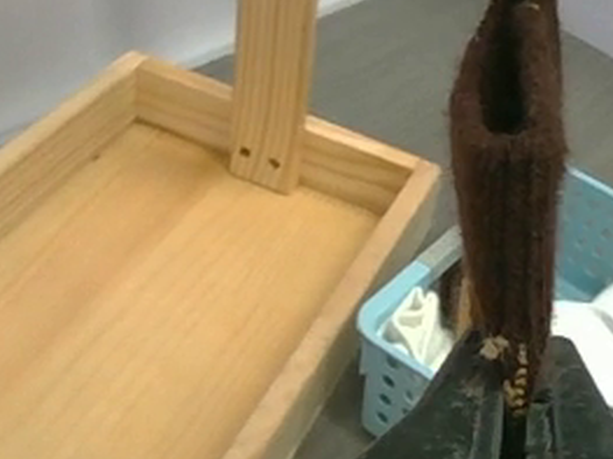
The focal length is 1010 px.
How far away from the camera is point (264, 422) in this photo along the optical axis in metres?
0.51

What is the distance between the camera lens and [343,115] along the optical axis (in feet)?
2.60

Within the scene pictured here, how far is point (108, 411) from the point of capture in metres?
0.56

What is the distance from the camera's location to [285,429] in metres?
0.52

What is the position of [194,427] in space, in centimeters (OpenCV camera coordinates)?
(-5.6, 10.5, 55.8)

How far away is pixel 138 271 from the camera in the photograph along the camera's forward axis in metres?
0.64

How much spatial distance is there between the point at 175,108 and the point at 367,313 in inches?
10.67

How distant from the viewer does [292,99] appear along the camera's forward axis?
65.7 cm

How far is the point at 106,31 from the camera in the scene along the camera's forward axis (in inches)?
30.58

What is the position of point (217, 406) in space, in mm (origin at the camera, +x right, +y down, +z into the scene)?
(-45, 96, 570)

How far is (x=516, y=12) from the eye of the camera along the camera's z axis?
117 millimetres

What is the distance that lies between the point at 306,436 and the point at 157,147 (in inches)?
10.19

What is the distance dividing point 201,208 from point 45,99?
0.16 meters

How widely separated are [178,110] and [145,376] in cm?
22.0

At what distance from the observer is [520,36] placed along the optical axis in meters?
0.12

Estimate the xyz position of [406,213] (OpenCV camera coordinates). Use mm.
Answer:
(64, -10, 634)

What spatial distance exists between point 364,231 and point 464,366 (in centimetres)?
56.7
